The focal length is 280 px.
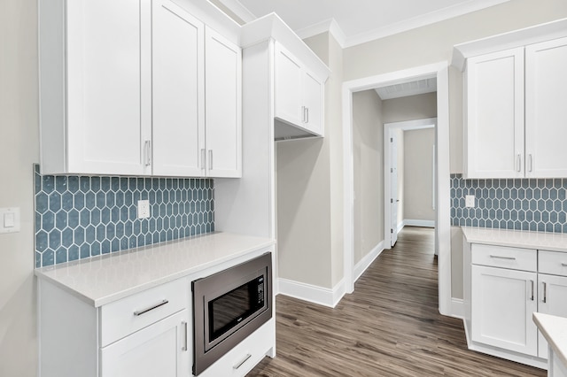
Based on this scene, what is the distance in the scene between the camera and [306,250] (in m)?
3.14

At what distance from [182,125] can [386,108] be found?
14.3ft

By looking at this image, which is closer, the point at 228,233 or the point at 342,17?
the point at 228,233

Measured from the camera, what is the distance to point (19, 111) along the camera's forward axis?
4.47 ft

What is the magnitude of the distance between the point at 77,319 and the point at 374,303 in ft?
8.91

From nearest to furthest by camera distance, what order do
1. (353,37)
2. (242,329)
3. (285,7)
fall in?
(242,329), (285,7), (353,37)

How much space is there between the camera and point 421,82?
4.19 metres

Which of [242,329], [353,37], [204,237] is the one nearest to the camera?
[242,329]

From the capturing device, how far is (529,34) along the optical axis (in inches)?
83.8

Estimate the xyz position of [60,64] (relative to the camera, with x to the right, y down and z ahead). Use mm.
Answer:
(-993, -555, 1260)

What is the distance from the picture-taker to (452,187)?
2738 mm

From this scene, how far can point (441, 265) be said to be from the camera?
2775 mm

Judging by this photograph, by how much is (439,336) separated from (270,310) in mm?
1496

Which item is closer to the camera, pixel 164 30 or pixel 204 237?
pixel 164 30

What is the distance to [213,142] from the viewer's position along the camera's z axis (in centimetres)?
196

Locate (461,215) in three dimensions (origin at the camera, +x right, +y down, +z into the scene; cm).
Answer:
(170, 26, 271)

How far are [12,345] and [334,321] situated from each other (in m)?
2.25

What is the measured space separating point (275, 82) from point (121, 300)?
173 centimetres

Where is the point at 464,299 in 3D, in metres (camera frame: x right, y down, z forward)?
(1.63, 1.00, 2.54)

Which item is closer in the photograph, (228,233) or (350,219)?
(228,233)

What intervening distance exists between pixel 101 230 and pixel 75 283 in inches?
20.2

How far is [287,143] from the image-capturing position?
322 centimetres

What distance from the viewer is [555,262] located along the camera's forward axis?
74.2 inches
